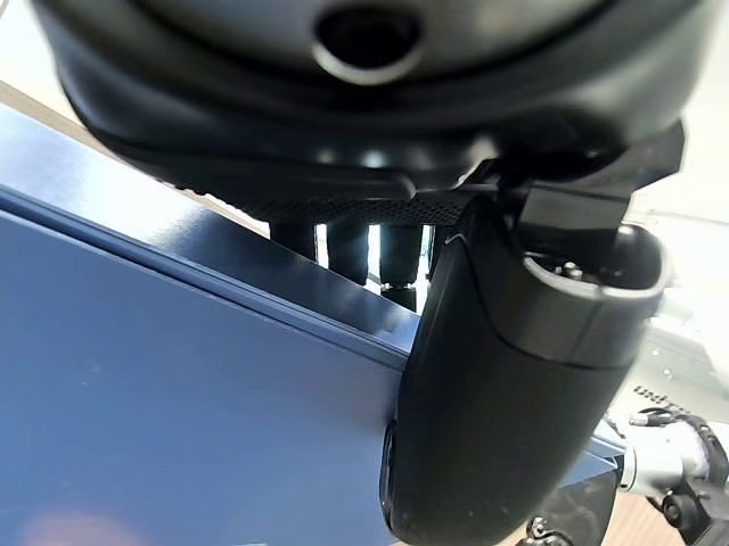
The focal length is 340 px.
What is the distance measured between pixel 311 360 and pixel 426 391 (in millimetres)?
29

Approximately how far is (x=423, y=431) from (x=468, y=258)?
4.3 cm

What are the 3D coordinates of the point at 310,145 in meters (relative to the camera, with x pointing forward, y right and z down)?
(0.053, -0.011, -0.022)

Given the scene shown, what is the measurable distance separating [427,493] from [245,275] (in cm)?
6.7

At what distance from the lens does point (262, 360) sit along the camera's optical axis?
0.083 metres

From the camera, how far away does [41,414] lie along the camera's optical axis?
0.276 feet

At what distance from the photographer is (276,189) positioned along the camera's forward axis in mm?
62

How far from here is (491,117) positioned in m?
0.050

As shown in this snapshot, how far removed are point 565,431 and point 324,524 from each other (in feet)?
0.308

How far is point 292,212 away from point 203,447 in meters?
0.071

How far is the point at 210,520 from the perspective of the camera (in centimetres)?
11.3

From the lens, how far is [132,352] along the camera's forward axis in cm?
7.9

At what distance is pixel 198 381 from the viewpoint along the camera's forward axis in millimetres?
85

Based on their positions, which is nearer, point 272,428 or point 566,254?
point 566,254

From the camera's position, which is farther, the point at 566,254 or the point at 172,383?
the point at 172,383

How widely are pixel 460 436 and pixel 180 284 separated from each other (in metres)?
0.067

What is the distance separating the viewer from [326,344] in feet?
0.267

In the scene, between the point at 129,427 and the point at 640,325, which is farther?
the point at 129,427

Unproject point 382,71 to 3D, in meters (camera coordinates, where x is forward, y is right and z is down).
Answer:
(0.047, 0.000, -0.029)

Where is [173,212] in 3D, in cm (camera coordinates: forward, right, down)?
(8.6, -5.2, -1.8)

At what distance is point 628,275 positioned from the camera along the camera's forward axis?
0.061m
